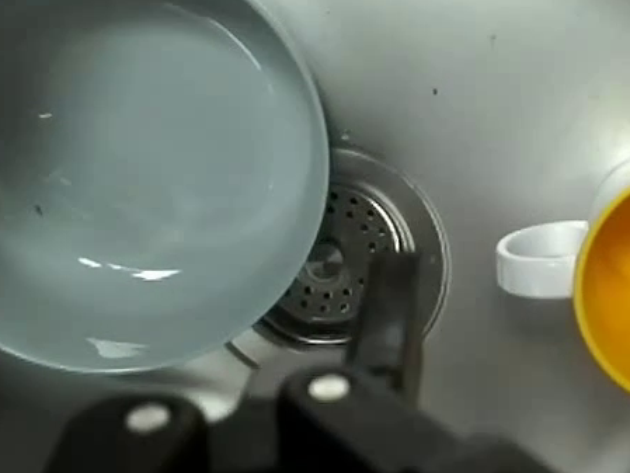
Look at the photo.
Need depth of the drain at pixel (336, 260) from the camera. Roughly is fine. Tell me briefly.
Maybe 0.49 meters.
From where this photo was taken, how far away is the sink at pixel (448, 14)? Roughly is fine. Tell me briefly.
The camera is 0.46 meters from the sink at pixel (448, 14).
what depth is the pale grey-blue bowl at pixel (97, 155) at
Roughly is fine. Tell me briefly.
That's 0.49 meters.
